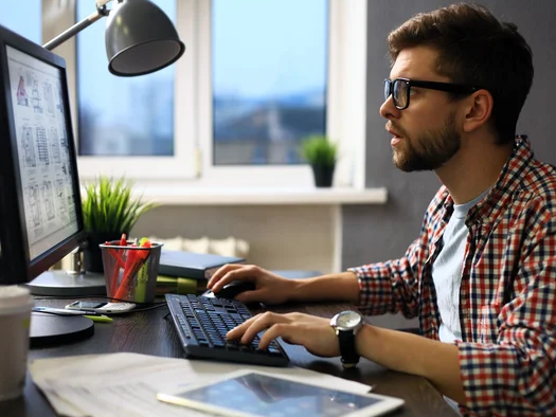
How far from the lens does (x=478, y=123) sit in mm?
1400

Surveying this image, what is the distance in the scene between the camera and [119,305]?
1340 mm

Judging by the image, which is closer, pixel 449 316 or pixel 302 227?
pixel 449 316

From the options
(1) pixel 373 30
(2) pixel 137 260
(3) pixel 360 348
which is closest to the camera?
(3) pixel 360 348

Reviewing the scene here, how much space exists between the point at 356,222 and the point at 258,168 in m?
0.47

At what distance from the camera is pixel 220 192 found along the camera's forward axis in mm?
2598

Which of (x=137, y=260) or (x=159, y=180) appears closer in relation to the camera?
(x=137, y=260)

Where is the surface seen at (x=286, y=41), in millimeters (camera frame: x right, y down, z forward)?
(31, -612, 2841)

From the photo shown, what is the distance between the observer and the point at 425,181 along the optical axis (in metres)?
2.60

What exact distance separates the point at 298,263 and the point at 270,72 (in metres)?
0.71

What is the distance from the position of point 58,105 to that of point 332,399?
765 mm

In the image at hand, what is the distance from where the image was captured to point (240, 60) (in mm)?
2839

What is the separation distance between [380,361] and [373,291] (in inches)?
23.1

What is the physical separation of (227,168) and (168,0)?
25.2 inches

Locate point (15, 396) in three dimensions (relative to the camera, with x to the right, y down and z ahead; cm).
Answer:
(-28, 20, 84)

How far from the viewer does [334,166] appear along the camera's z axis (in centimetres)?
269

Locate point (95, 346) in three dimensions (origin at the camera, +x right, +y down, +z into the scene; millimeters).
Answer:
(-251, 190, 1070)

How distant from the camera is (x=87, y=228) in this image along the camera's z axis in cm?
164

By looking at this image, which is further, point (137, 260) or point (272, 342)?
point (137, 260)

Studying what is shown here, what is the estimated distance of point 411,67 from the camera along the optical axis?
1.43m

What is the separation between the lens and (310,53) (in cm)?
286

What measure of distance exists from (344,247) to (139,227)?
71cm

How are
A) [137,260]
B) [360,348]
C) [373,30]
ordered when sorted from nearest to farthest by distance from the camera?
[360,348] → [137,260] → [373,30]
